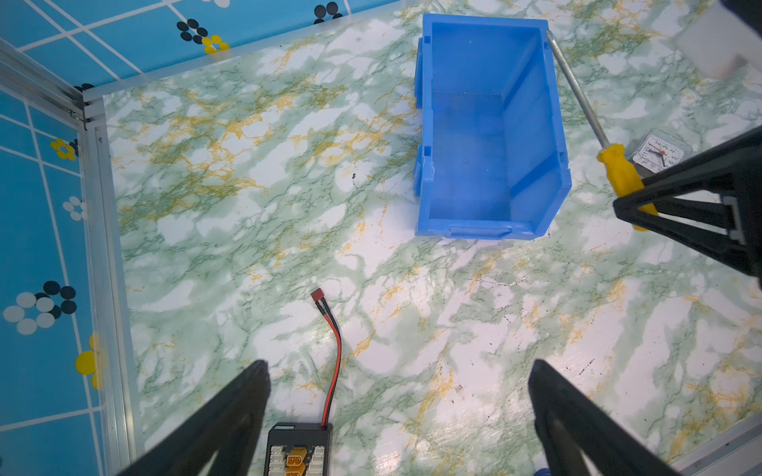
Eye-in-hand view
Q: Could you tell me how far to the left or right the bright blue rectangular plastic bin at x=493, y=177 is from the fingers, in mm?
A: Estimate: 147 mm right.
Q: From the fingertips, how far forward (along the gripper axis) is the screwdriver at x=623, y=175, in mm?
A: The screwdriver at x=623, y=175 is 130 mm ahead.
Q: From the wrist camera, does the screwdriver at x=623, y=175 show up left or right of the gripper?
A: Looks like right.
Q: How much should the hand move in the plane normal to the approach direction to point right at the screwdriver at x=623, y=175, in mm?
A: It's 173 mm right and 26 mm up.
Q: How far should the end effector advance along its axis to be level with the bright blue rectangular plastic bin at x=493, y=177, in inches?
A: Approximately 12.4 in.
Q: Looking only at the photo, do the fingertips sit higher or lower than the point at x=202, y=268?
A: The fingertips are lower in the photo.
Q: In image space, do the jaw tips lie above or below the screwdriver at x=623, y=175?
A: The jaw tips appear below the screwdriver at x=623, y=175 in the picture.
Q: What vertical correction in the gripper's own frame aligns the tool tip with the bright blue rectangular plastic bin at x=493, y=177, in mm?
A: It's 33 mm down.
